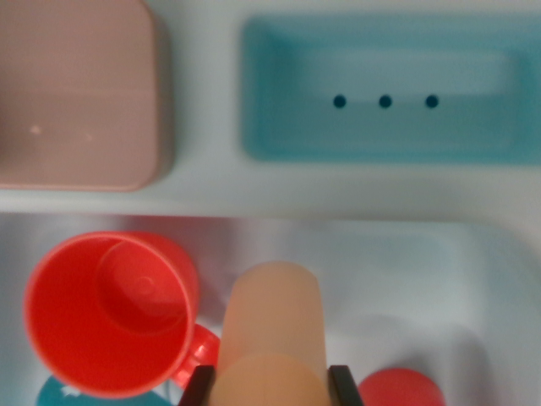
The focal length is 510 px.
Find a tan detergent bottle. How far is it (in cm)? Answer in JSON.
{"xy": [271, 361], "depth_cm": 12.1}
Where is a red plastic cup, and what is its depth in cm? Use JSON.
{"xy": [112, 299], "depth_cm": 21.3}
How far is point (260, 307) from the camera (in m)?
0.147
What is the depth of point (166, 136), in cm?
13.8
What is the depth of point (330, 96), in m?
0.185
